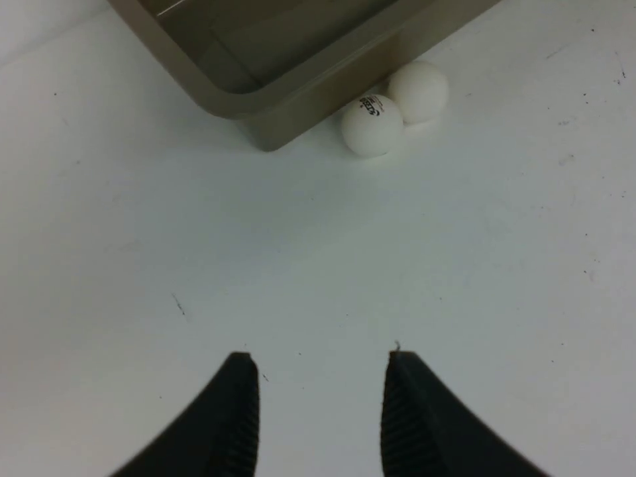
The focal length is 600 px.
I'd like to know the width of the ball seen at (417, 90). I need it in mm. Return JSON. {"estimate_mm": 36}
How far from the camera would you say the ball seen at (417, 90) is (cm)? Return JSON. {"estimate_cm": 38.6}
